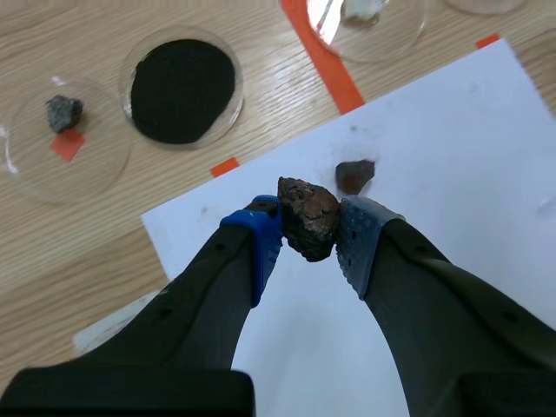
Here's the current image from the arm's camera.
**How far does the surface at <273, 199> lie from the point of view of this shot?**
140 mm

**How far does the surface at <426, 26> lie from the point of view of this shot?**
253 mm

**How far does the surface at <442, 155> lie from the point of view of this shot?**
241 mm

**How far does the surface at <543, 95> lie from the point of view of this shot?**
247 mm

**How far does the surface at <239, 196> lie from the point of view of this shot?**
237 mm

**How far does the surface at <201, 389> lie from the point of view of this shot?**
49 mm

